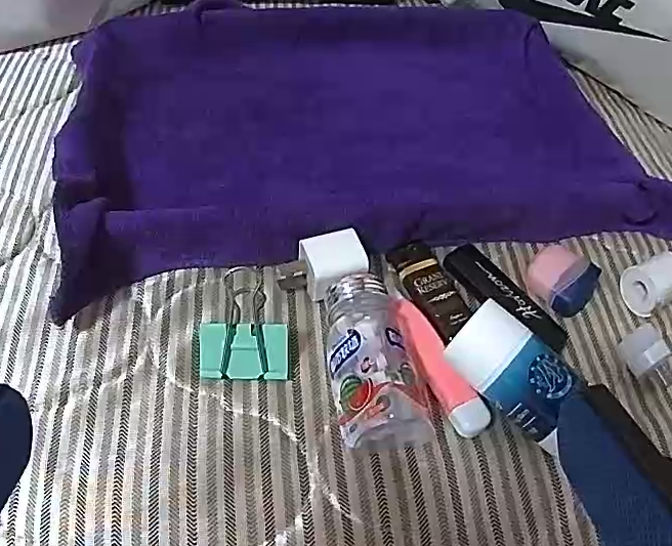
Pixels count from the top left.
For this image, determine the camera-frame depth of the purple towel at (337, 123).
40.7cm
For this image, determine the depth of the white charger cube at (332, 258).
31.0cm
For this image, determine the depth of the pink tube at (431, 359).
29.4cm
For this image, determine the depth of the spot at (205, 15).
42.9cm
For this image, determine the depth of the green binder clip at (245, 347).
28.9cm
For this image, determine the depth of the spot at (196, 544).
24.0cm
